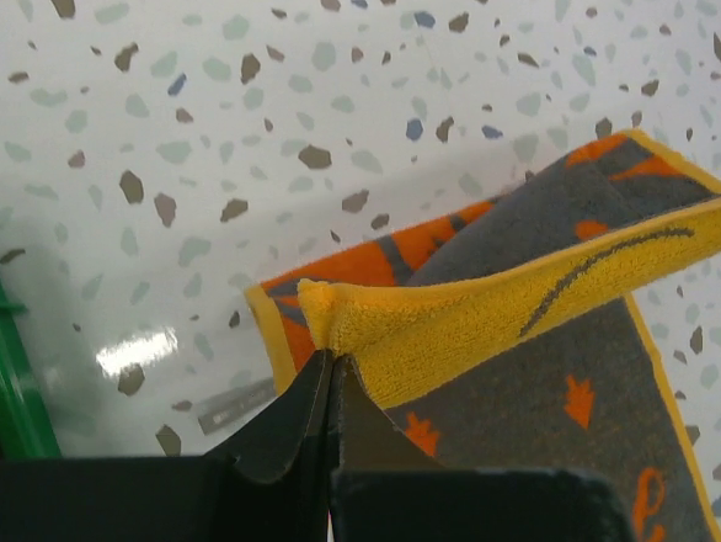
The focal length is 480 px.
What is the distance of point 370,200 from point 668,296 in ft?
0.774

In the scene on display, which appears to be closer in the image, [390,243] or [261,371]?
[261,371]

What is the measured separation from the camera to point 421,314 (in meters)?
0.151

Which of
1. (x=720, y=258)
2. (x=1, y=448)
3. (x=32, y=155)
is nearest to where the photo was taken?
(x=1, y=448)

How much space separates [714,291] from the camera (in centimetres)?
36.4

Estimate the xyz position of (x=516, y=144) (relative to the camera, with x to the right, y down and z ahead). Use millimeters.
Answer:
(111, -90, 342)

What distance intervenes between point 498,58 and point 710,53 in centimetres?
18.9

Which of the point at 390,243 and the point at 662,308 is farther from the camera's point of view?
the point at 662,308

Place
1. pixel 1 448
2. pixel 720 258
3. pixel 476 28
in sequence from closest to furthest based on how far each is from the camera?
pixel 1 448, pixel 476 28, pixel 720 258

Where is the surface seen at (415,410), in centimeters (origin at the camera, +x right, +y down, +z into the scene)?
(3.5, 8.9, 30.4)

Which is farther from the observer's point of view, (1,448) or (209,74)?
(209,74)

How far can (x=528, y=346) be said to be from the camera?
1.066ft

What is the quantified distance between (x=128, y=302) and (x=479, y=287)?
212mm

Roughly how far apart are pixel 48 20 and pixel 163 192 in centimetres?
12.3

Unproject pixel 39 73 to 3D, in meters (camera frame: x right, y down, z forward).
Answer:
(-0.189, -0.117, 0.283)

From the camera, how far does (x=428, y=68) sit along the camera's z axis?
335mm

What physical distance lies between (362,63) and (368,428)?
292mm

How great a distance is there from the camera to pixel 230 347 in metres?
0.287

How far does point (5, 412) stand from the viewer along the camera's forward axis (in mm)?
207

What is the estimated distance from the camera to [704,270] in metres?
0.364

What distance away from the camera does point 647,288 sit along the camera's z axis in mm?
351

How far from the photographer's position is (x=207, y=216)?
0.293 metres
